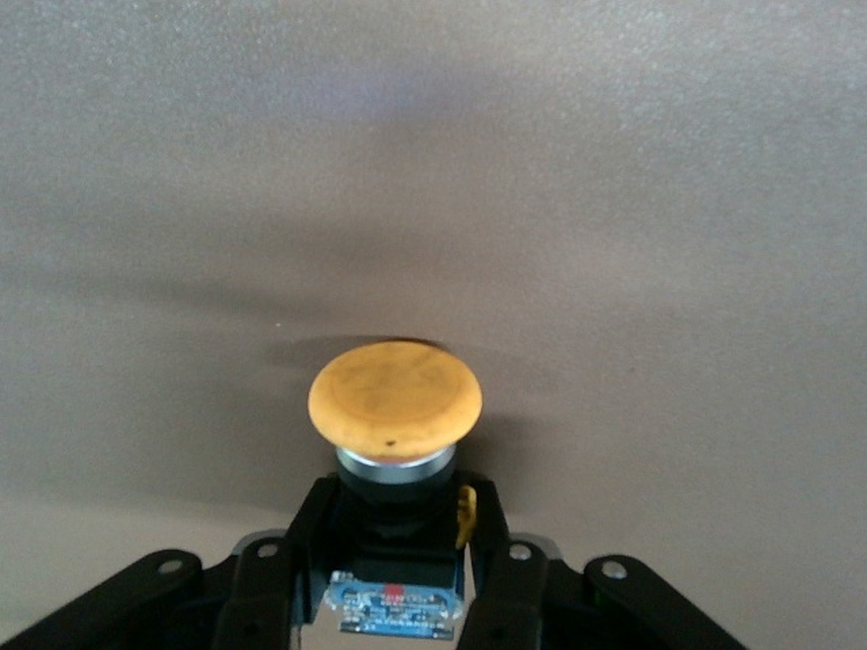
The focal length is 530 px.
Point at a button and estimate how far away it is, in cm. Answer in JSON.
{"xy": [396, 396], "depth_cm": 11.3}
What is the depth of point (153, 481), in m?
0.159
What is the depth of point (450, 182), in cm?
11.6
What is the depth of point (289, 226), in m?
0.122
